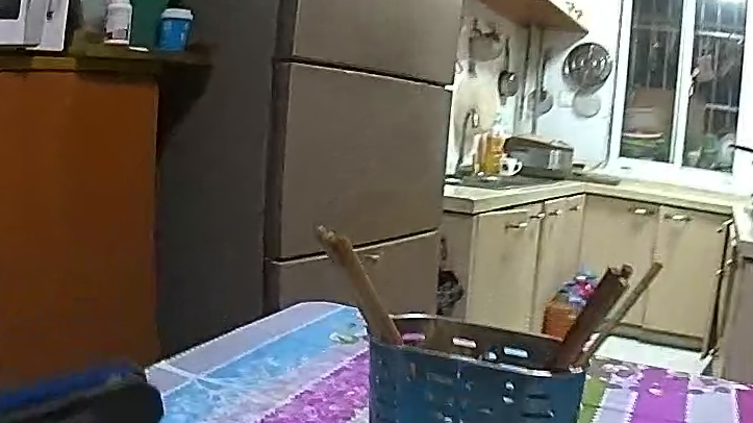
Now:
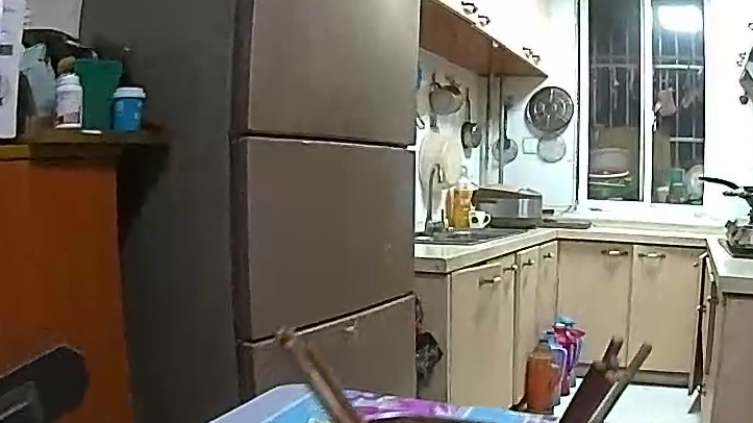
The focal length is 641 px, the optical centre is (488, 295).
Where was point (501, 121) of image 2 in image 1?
[538, 72]
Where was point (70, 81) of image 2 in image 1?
[120, 0]
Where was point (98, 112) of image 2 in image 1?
[146, 30]
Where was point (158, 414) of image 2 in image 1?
[182, 322]
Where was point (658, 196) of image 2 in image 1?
[689, 160]
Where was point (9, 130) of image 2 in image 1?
[58, 43]
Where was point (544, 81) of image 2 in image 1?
[584, 37]
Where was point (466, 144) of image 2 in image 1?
[502, 92]
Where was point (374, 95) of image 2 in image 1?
[417, 33]
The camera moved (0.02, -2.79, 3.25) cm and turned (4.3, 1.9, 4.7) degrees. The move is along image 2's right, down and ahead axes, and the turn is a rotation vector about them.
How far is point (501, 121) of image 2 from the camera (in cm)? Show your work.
In image 1: (538, 72)
Lens distortion: too large to triangulate
Depth ~ 367.1 cm
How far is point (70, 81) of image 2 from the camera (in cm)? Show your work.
In image 1: (120, 0)
Lens distortion: too large to triangulate
Depth ~ 83.0 cm
